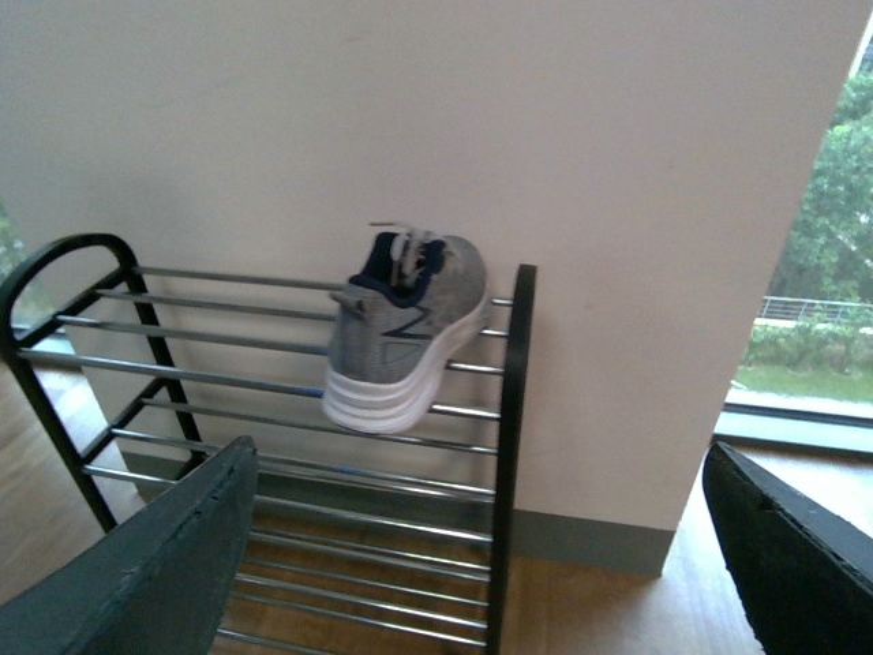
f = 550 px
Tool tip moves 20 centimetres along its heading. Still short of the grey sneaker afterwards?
Yes

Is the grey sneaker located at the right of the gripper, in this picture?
No

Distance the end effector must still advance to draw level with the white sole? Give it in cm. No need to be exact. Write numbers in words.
Twenty-six centimetres

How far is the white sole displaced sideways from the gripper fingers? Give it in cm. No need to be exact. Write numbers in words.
Left by seven centimetres

